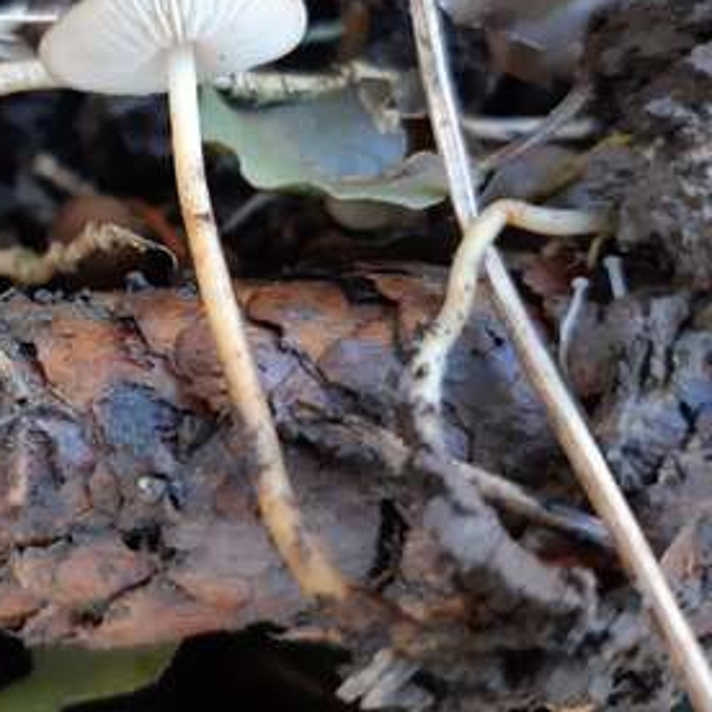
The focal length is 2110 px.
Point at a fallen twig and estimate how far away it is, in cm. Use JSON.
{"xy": [465, 300], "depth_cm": 15.6}
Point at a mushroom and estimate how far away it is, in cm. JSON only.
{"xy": [181, 55], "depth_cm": 16.7}
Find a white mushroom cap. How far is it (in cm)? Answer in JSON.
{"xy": [176, 19], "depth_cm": 16.0}
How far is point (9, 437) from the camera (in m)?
0.16
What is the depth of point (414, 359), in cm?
15.4
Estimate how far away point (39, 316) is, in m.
0.16
